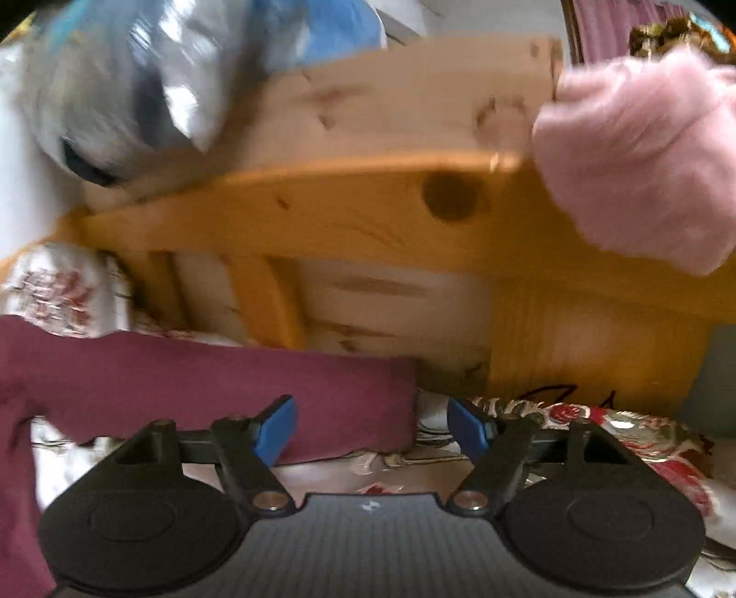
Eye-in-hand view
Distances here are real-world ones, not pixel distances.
| point-to-point distance the spot at x=437, y=118–the spot at x=634, y=440 | 18.6 cm |
| the spot at x=516, y=198 z-depth | 13.0 cm |
| true distance the spot at x=516, y=198 to the spot at x=364, y=129 | 9.4 cm |
